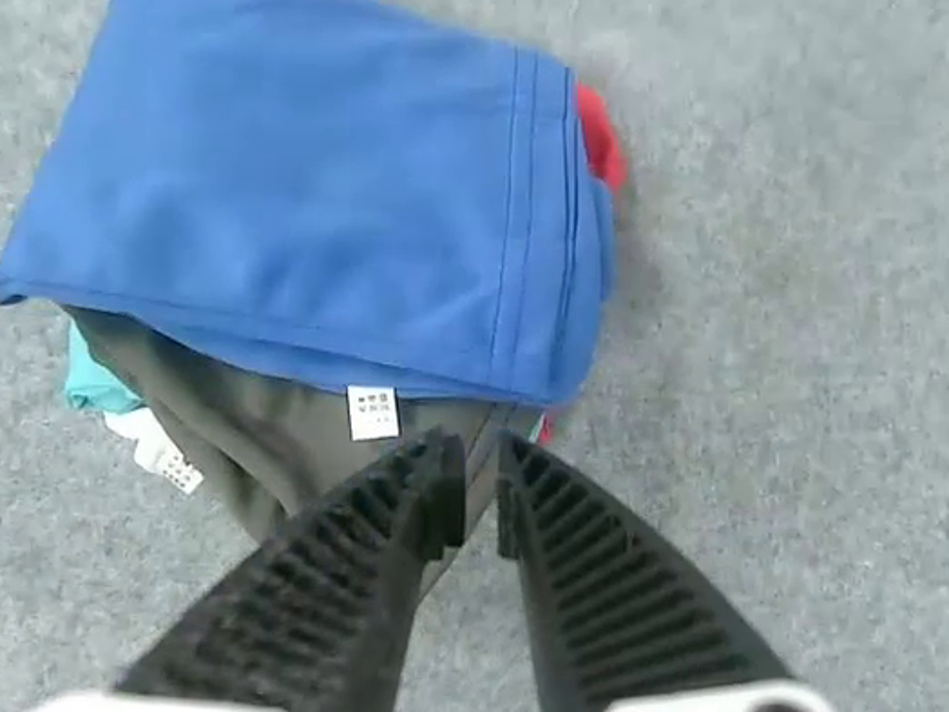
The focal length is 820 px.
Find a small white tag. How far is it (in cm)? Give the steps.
Location: (373, 413)
Endpoints: (373, 388), (373, 439)
Size in the image = 439 - 388 = 51 px
Physical size ~ 1.5 cm
Distance from the camera = focal length * physical size / size in the image = 820 * 1.5 / 51 = 24.1 cm
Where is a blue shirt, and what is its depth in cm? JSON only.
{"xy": [308, 194], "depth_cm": 25.0}
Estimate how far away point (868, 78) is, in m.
0.388
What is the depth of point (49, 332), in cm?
30.8
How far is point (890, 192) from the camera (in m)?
0.381
